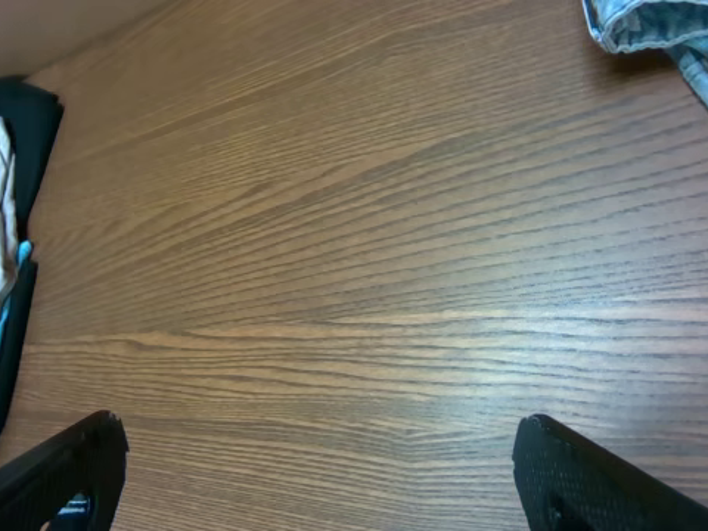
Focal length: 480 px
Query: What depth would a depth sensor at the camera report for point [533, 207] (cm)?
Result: 30.3 centimeters
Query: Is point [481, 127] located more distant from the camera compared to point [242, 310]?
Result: nope
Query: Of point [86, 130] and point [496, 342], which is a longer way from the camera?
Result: point [86, 130]
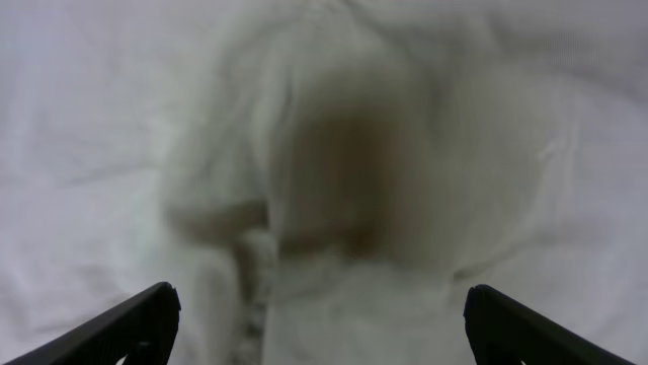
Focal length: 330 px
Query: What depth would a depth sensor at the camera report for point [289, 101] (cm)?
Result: 13.8 centimeters
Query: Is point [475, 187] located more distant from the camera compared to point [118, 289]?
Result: nope
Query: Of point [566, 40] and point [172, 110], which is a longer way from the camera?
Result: point [172, 110]
